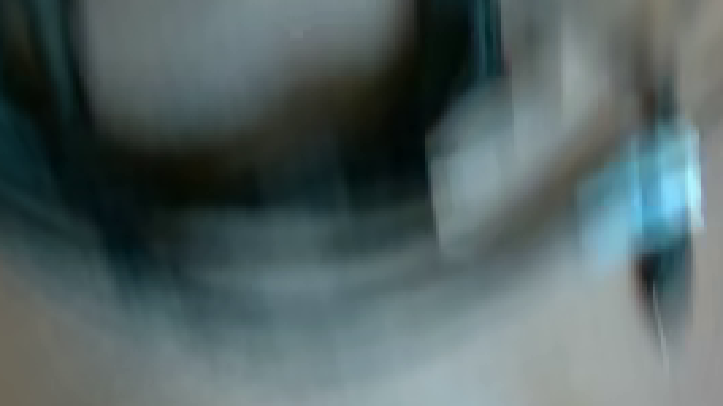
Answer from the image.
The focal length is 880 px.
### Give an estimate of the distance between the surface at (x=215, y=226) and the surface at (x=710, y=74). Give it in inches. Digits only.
4.5

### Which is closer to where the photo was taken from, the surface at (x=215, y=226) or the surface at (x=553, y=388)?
surface at (x=215, y=226)

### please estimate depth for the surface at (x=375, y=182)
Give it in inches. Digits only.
7.9

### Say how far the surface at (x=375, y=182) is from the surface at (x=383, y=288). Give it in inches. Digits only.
1.2

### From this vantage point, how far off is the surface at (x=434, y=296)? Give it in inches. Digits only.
8.8

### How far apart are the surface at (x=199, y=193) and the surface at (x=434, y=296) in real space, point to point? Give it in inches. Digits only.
2.6

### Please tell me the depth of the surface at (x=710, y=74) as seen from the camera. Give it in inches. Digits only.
8.0

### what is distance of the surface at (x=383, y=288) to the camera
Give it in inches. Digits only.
8.6

